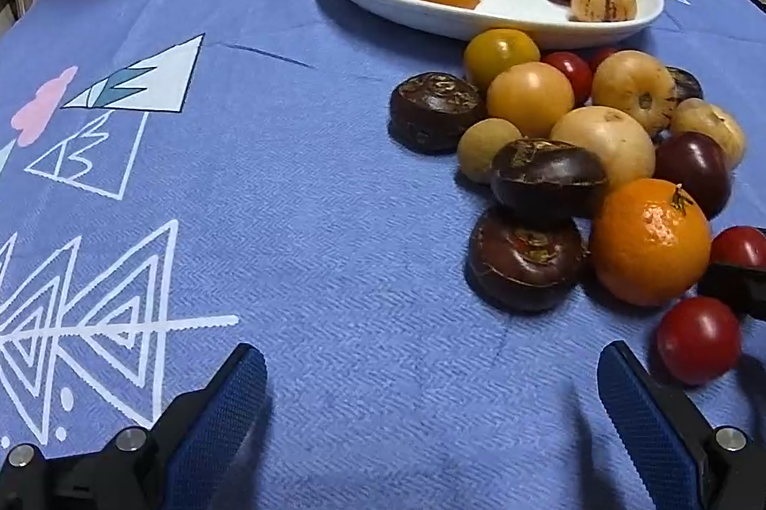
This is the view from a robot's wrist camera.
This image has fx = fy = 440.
Prompt: If the dark brown fruit @ (x=432, y=106) marks the destination, how far should the orange @ (x=648, y=230) travel left/right, up/down and forward/back as the camera sees it?
Response: 7.0 centimeters to the left, 5.2 centimeters up, 5.2 centimeters forward

Prompt: Can you confirm whether the dark brown fruit @ (x=432, y=106) is wider than 2.4 centimeters? Answer yes or no.
Response: yes

